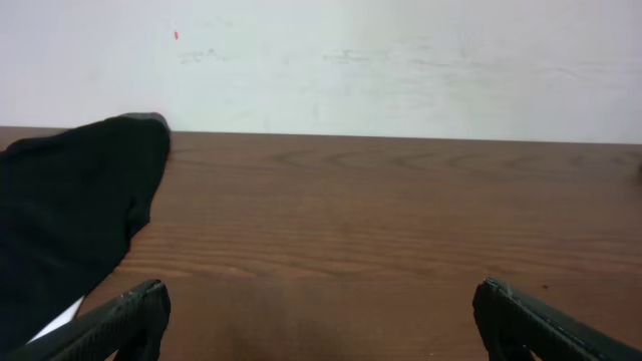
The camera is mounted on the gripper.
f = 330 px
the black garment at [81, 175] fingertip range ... 44.0 cm
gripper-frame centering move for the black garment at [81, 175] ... left 30.7 cm and down 10.2 cm
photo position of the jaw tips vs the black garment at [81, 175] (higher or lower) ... lower
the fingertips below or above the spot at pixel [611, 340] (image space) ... above
